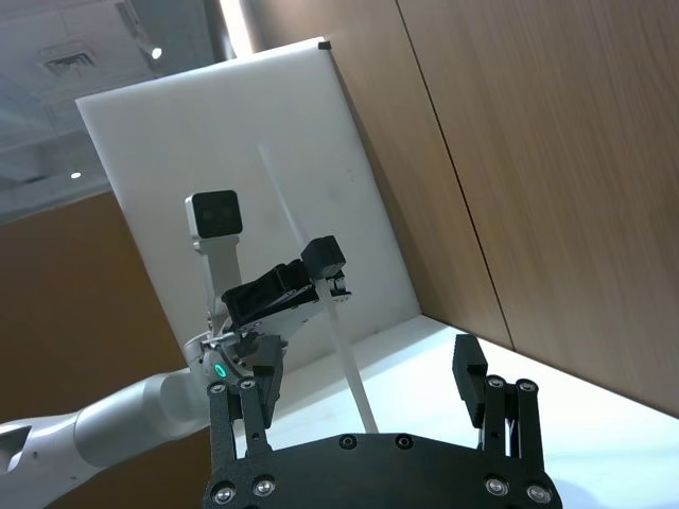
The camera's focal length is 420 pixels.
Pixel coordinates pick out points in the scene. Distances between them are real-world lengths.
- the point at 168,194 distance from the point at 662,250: 32.0 inches
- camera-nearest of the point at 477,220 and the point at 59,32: The point at 477,220
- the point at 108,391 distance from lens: 32.8 inches
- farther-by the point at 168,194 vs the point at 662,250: 19.3 inches
